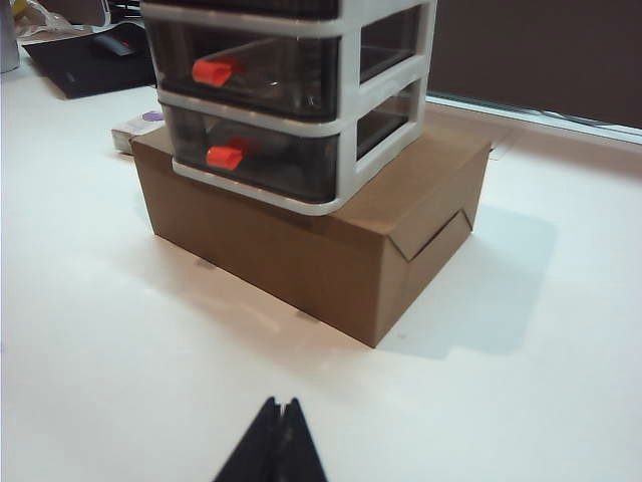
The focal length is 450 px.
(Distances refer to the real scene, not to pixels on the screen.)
> Give an estimate of the distance between the point at (523, 126) and the point at (385, 453).
Around 538 mm.
> Give an estimate of the distance between the point at (450, 239) and the point at (50, 248).
Around 337 mm.
> Give an estimate of the distance between the point at (100, 397) and the point at (586, 89).
Around 620 mm.
